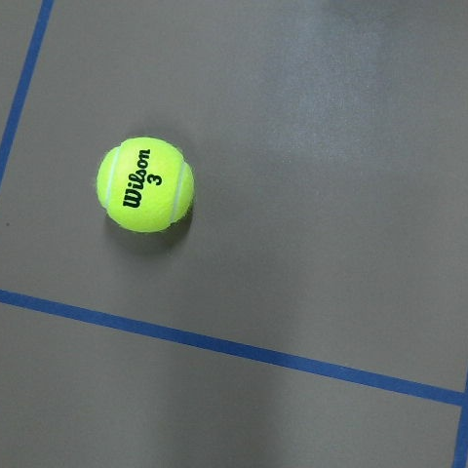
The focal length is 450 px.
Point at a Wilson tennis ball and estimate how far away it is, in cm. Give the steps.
Pixel: (144, 182)
Opposite edges: (97, 184), (193, 184)
Span in the image = 193 - 97 = 96 px
True span ≈ 6.7 cm
Depth = focal length × true span / span in the image = 450 × 6.7 / 96 = 31.4 cm
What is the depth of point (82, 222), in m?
0.366
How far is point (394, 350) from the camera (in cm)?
34.0
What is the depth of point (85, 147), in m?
0.373
